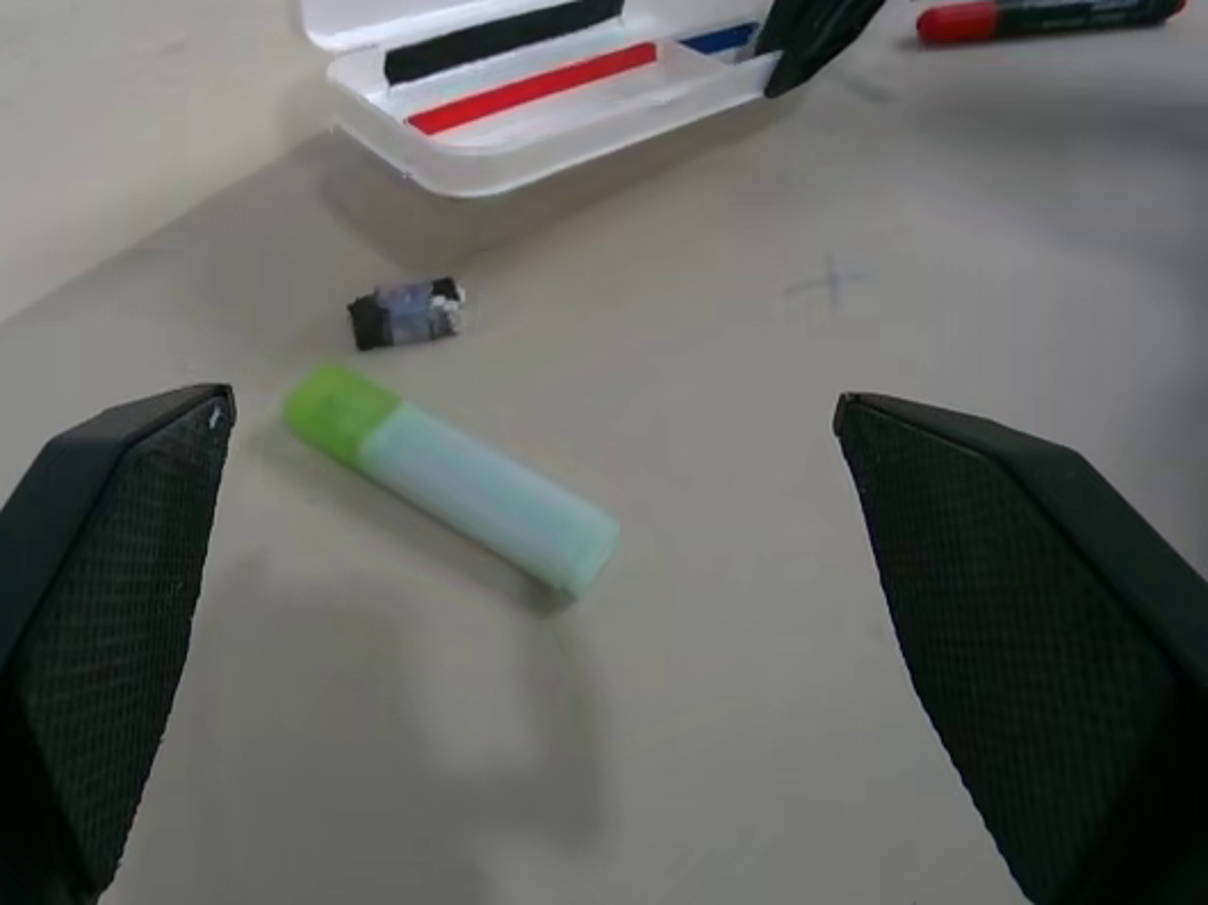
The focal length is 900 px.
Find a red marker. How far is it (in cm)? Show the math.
Position in the image: (1047, 14)
Edge pixels: (916, 30), (1186, 1)
Size in pixels = sqrt((1186 - 916)**2 + (30 - 1)**2) = 272 px
Actual size ~ 12.1 cm
Distance = focal length * actual size / size in pixels = 900 * 12.1 / 272 = 40.0 cm
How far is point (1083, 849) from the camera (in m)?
0.06
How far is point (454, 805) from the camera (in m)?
0.18
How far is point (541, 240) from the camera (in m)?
0.32
